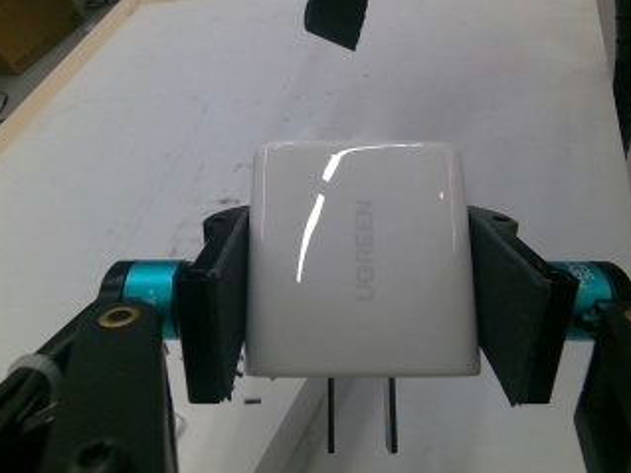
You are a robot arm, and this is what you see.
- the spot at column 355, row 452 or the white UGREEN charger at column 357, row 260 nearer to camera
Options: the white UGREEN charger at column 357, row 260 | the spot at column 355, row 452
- the white UGREEN charger at column 357, row 260
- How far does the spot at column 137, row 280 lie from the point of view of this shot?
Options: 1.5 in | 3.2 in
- 3.2 in
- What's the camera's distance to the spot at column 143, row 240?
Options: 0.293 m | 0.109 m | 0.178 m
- 0.293 m
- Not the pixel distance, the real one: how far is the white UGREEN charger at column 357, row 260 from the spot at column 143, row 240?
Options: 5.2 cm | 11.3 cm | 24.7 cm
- 24.7 cm
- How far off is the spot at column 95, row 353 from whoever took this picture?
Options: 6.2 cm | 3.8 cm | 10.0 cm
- 6.2 cm
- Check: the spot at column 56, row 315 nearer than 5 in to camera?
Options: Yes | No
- No
